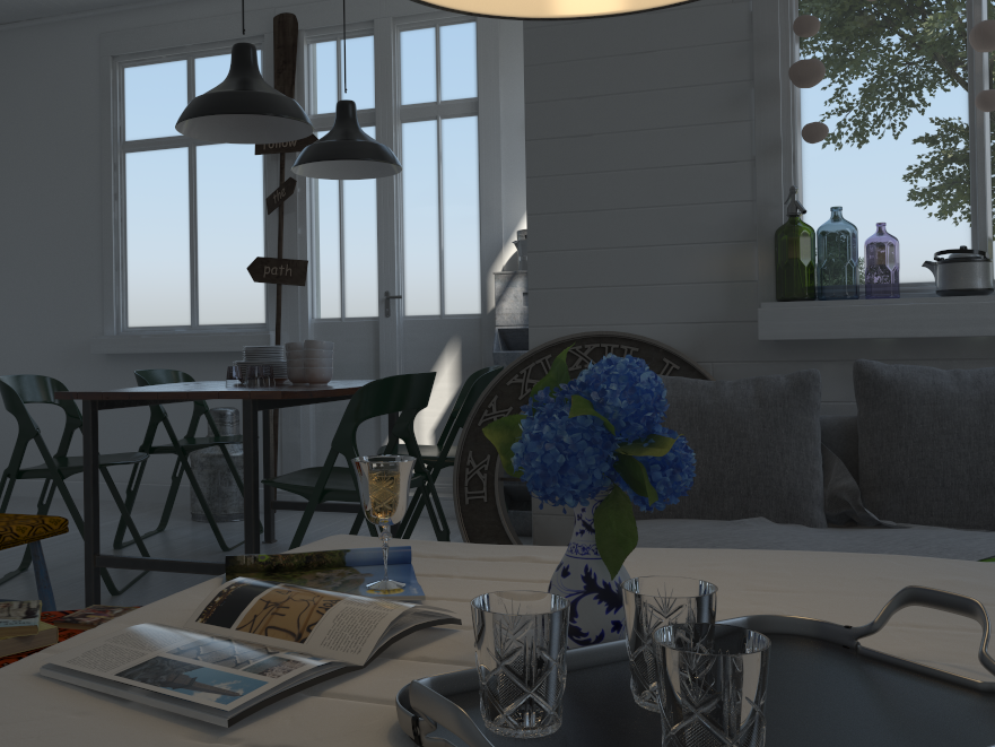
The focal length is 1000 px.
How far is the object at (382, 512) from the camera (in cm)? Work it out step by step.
Endpoints: (384, 455), (384, 594)
Real size: about 20.7 cm
Size in the image = 594 - 455 = 139 px
Distance from the camera = focal length * real size / size in the image = 1000 * 20.7 / 139 = 148.9 cm
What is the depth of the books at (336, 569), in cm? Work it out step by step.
Endpoints: (226, 573), (415, 573)
Real size: about 28.9 cm
Size in the image = 415 - 226 = 189 px
Distance from the camera = focal length * real size / size in the image = 1000 * 28.9 / 189 = 152.9 cm
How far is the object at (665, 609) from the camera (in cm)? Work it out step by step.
Endpoints: (658, 576), (658, 712)
Real size: about 13.6 cm
Size in the image = 712 - 576 = 136 px
Distance from the camera = focal length * real size / size in the image = 1000 * 13.6 / 136 = 100.0 cm
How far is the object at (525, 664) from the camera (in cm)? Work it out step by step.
Endpoints: (520, 590), (520, 737)
Real size: about 13.9 cm
Size in the image = 737 - 590 = 147 px
Distance from the camera = focal length * real size / size in the image = 1000 * 13.9 / 147 = 94.6 cm
